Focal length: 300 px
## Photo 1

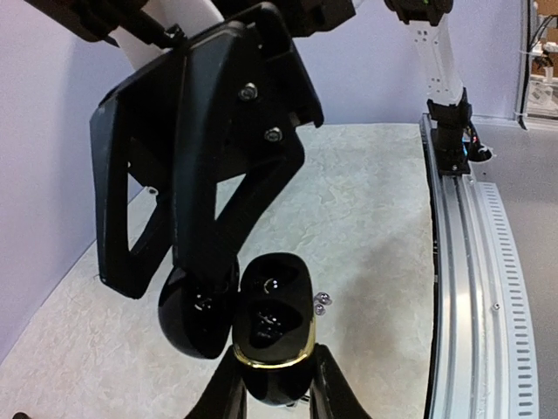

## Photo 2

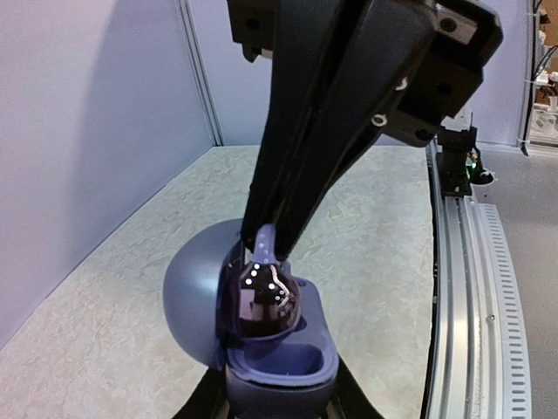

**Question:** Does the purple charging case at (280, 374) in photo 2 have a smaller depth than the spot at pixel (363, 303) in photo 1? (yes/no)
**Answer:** Yes

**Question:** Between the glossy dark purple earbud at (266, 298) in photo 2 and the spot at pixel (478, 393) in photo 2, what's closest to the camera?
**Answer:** glossy dark purple earbud at (266, 298) in photo 2

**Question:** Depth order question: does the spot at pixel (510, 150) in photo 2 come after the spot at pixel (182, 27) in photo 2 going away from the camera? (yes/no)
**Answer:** No

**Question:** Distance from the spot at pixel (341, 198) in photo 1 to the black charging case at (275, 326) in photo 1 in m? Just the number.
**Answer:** 0.476

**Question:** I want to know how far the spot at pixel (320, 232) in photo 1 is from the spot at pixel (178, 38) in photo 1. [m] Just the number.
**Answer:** 0.406

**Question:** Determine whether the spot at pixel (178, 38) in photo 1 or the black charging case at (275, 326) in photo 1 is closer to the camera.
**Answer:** black charging case at (275, 326) in photo 1

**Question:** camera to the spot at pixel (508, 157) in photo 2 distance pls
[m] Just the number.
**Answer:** 0.623

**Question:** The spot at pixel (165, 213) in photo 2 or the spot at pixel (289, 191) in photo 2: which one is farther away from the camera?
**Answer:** spot at pixel (165, 213) in photo 2

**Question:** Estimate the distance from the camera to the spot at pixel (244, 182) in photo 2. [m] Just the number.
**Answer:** 0.752

